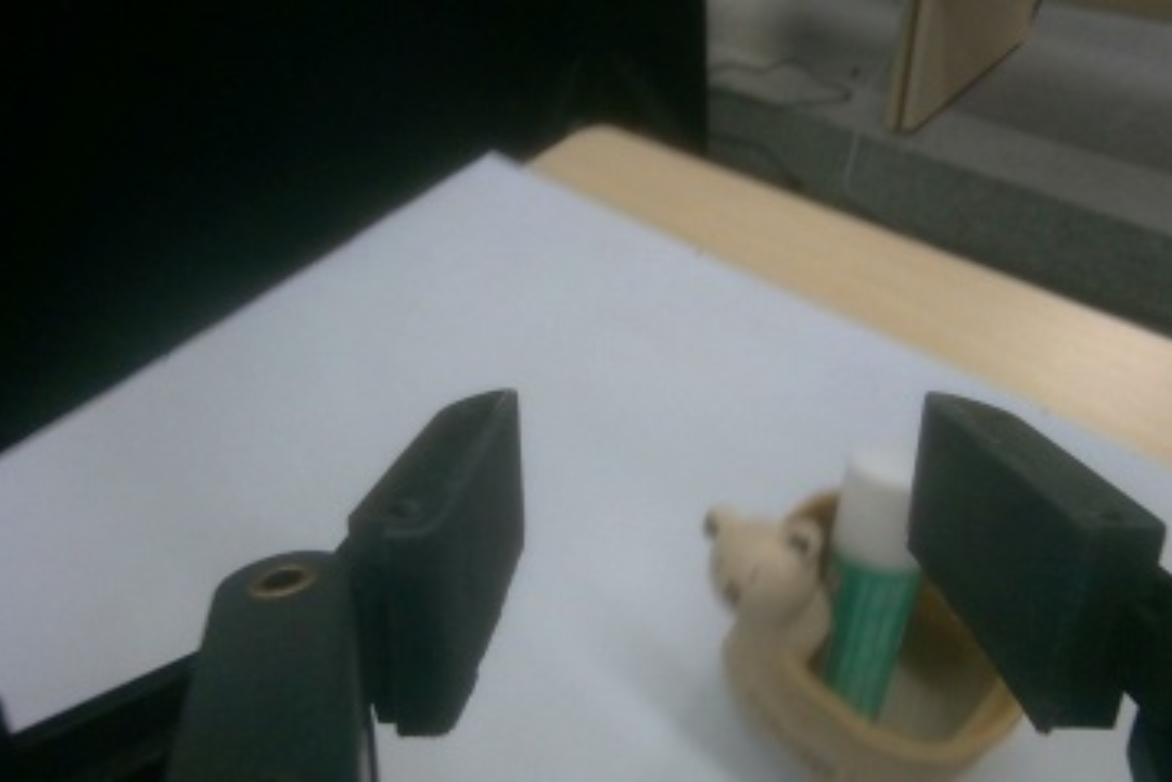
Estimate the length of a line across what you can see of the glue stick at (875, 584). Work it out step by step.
Real span ≈ 2.1 cm
Opposite edges: (833, 582), (914, 587)
Span in the image = sqrt((914 - 833)^2 + (587 - 582)^2) = 81 px
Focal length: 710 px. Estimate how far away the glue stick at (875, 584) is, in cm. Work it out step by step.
Distance = focal length * real span / span in the image = 710 * 2.1 / 81 = 18.4 cm
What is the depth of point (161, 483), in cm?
34.2
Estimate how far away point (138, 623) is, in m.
0.294
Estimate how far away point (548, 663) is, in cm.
26.5
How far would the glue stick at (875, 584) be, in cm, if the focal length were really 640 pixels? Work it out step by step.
Distance = focal length * real span / span in the image = 640 * 2.1 / 81 = 16.6 cm
